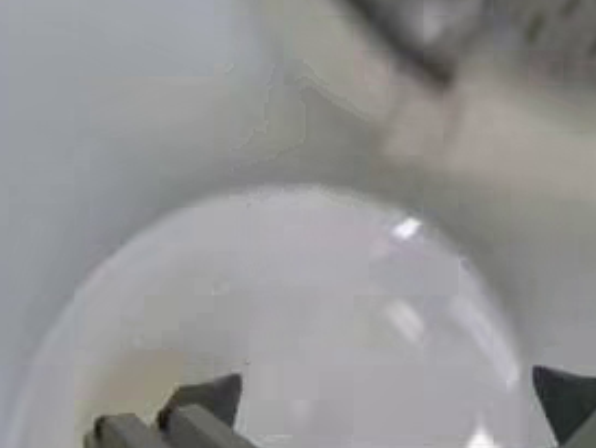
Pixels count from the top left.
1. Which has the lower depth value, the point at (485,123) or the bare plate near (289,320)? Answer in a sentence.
The point at (485,123) and the bare plate near (289,320) differ in depth, and the closer of them is the point at (485,123).
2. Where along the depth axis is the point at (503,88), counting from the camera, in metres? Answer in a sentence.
The range from the camera to the point at (503,88) is 0.271 m.
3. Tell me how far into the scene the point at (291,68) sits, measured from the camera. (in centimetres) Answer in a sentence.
The range from the camera to the point at (291,68) is 45.8 cm.
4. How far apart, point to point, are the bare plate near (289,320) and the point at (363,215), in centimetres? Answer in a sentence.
The point at (363,215) lies at a distance from the bare plate near (289,320) of about 8.0 cm.
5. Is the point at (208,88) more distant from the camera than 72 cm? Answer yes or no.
no
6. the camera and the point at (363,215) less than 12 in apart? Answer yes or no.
no
